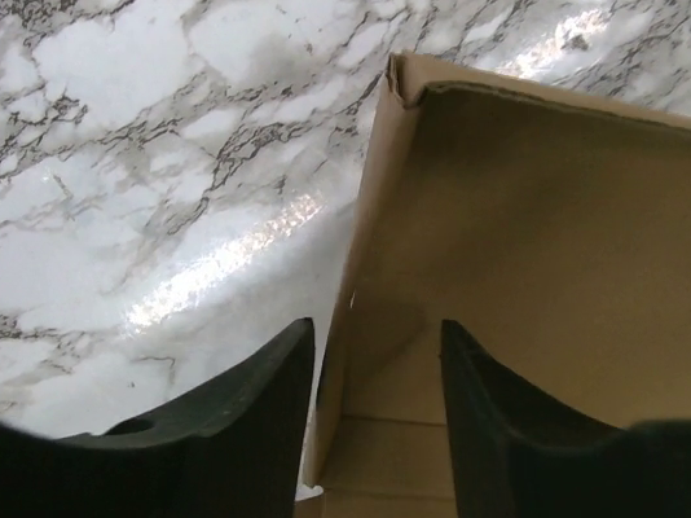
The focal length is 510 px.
How far forward until the jaws are level with the box @ (617, 245)? 0.043m
gripper to the box @ (617, 245): go left or go right? right
